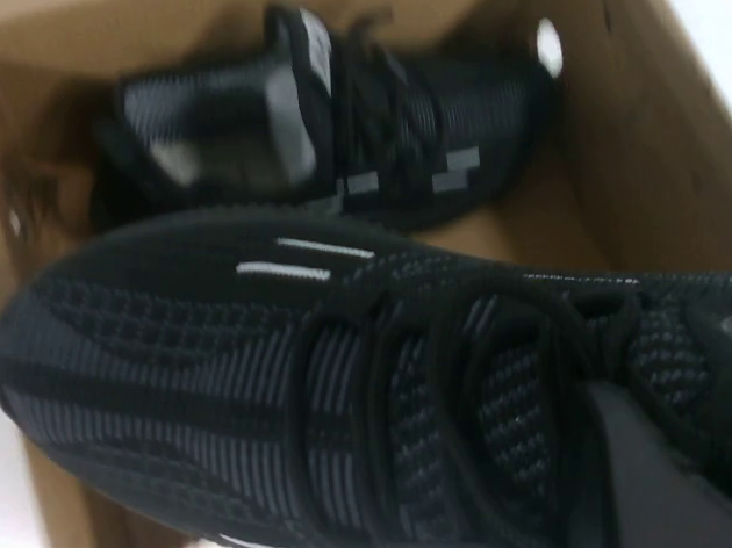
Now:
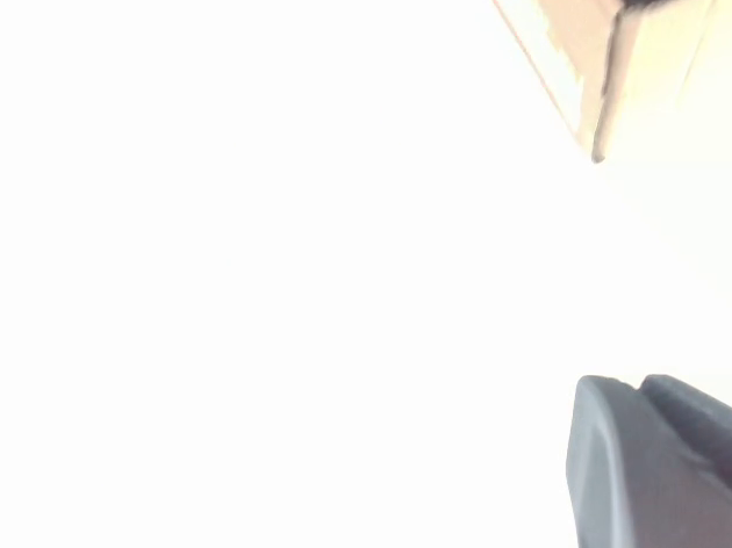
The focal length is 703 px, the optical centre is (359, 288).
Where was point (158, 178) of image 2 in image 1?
out of view
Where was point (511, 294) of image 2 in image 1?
out of view
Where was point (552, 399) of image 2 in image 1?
out of view
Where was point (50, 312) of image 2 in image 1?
out of view
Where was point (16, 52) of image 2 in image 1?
out of view
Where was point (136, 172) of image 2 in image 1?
out of view
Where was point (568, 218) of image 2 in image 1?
out of view
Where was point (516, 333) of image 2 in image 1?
out of view
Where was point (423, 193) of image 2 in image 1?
out of view
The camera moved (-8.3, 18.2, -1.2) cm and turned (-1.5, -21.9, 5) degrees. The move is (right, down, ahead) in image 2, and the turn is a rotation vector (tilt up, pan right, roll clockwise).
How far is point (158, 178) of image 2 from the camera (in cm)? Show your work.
Same point in image 1: out of view, so can't triangulate
Depth ≈ 42.4 cm
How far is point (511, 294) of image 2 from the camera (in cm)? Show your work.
Same point in image 1: out of view, so can't triangulate
Depth ≈ 35.8 cm
